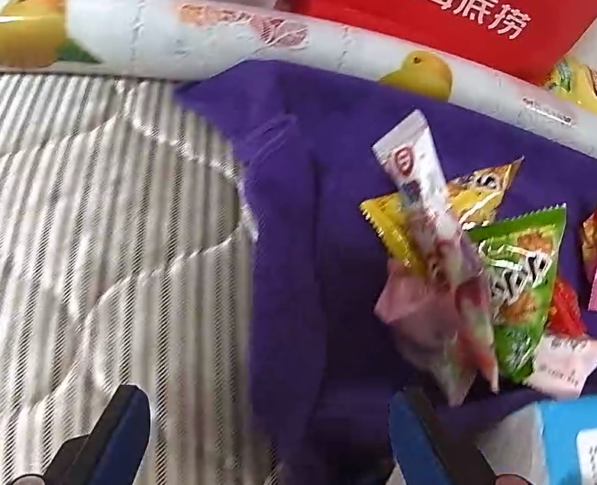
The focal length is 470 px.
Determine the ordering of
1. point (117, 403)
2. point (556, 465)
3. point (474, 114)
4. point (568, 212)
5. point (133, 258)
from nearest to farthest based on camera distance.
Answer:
1. point (117, 403)
2. point (556, 465)
3. point (133, 258)
4. point (474, 114)
5. point (568, 212)

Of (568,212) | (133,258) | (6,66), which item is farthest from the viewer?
(568,212)

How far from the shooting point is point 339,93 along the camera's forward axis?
284mm

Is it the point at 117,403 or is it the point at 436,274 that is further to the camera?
the point at 436,274

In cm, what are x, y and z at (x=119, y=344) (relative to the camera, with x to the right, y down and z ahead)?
(-7.7, 4.4, 19.0)

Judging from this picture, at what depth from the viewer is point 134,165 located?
242mm

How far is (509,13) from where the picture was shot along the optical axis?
12.07 inches

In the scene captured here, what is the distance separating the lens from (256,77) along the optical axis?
254mm

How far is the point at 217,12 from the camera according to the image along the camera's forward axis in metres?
0.248

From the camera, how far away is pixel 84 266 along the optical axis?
0.664ft

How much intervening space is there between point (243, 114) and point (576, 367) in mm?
226

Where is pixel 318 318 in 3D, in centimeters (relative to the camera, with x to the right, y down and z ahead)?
(0.8, 3.0, 18.8)

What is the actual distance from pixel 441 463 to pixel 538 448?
11.6 centimetres

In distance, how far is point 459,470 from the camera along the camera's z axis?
78 millimetres

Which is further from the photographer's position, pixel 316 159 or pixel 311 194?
pixel 316 159

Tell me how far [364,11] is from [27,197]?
25.9 centimetres

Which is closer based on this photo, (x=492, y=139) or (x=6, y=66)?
(x=6, y=66)

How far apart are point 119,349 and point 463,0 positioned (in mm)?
323

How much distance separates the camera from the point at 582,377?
20.4cm

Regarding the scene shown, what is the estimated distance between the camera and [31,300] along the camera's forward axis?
0.186 metres

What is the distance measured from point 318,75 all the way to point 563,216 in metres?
0.162

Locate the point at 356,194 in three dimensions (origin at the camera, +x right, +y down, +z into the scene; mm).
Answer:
(34, -28, 272)

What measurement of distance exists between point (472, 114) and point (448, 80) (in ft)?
0.110
